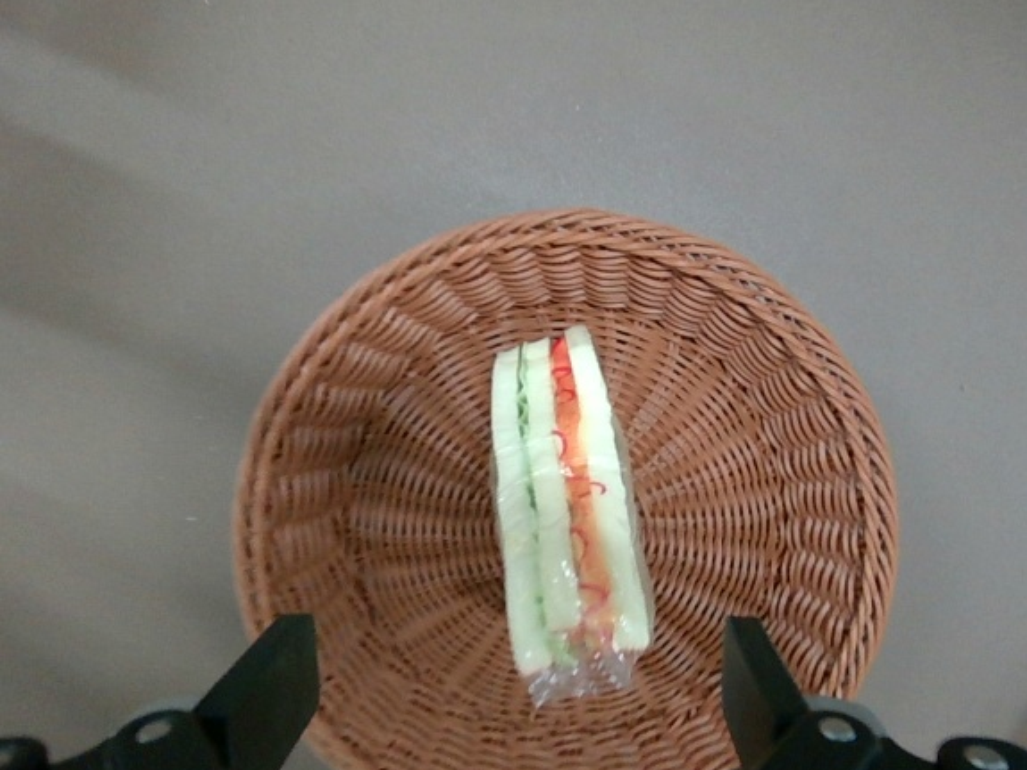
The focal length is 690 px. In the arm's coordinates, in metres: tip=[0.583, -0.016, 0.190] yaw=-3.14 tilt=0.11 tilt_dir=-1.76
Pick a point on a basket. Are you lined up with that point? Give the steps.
Basket: at (759, 458)
Spot straight below the gripper: (536, 535)
Offset right in the image ≈ 0.107 m
Offset up in the image ≈ 0.014 m
Image right, in the arm's axes = (cos(yaw), sin(yaw)) = (cos(-3.14), sin(-3.14)) = (-1.000, -0.002)
Image up, in the arm's axes = (-sin(yaw), cos(yaw)) = (0.002, -1.000)
Move = offset right · image right + offset up · image up = 0.107 · (-1.000, -0.002) + 0.014 · (0.002, -1.000) = (-0.107, -0.014) m
Target = tip + move = (0.583, -0.016) + (-0.107, -0.014) = (0.476, -0.030) m
Distance to move = √((-0.107)² + (-0.014)²) = 0.108 m
Lined up (within 0.02 m)? 0.108 ≥ 0.02, so no
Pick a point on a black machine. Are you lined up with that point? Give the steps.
Black machine: at (200, 767)
Spot straight below the gripper: (536, 535)
Offset right in the image ≈ -0.042 m
Offset up in the image ≈ 0.007 m (measured in the arm's xy plane; from this camera angle, the point appears below the landing spot)
Image right, in the arm's axes = (cos(yaw), sin(yaw)) = (cos(-3.14), sin(-3.14)) = (-1.000, -0.002)
Image up, in the arm's axes = (-sin(yaw), cos(yaw)) = (0.002, -1.000)
Move = offset right · image right + offset up · image up = -0.042 · (-1.000, -0.002) + 0.007 · (0.002, -1.000) = (0.042, -0.007) m
Target = tip + move = (0.583, -0.016) + (0.042, -0.007) = (0.625, -0.023) m
Distance to move = √(0.042² + (-0.007)²) = 0.043 m
Lined up (within 0.02 m)? 0.043 ≥ 0.02, so no
